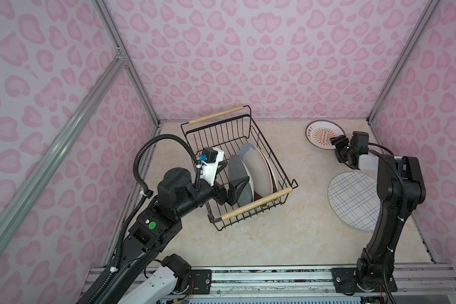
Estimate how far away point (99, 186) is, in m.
0.82
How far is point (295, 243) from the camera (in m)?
0.83
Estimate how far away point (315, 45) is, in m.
0.96
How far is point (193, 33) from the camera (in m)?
0.91
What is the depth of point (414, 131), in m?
0.96
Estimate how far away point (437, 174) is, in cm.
84.1
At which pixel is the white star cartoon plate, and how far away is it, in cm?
(271, 170), 78.5 cm
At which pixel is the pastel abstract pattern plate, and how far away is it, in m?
(260, 164), 0.807 m
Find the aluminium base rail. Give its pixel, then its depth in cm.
(284, 281), 75.8 cm
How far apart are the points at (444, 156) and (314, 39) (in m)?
0.65
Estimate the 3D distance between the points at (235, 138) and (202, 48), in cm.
43.3
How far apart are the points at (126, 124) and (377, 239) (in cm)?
104.6
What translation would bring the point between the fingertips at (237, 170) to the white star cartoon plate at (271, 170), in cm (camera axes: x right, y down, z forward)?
11.0, 1.9, 13.2
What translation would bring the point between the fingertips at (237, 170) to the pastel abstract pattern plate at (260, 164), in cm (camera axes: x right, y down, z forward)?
7.3, -0.1, 15.4
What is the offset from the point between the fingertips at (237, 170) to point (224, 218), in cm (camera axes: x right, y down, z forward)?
-4.2, 15.2, 4.0
